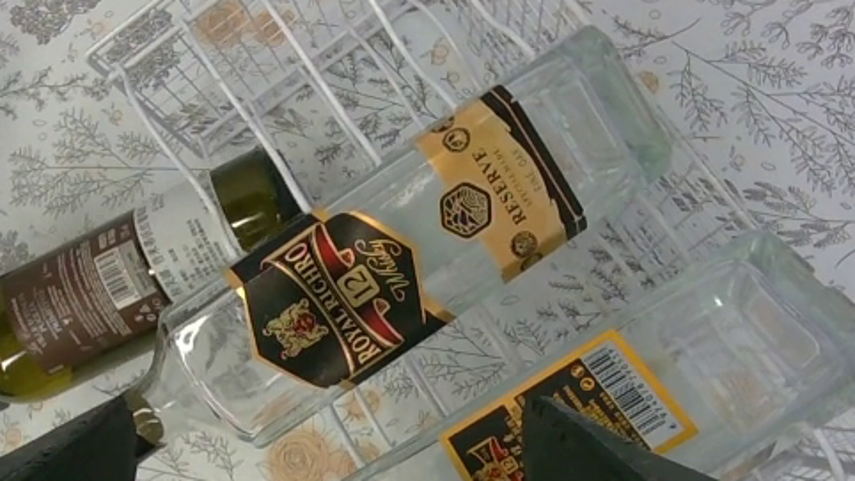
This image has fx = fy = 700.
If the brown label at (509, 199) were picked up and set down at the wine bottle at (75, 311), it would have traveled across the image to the left.
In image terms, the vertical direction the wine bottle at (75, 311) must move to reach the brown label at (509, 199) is up.
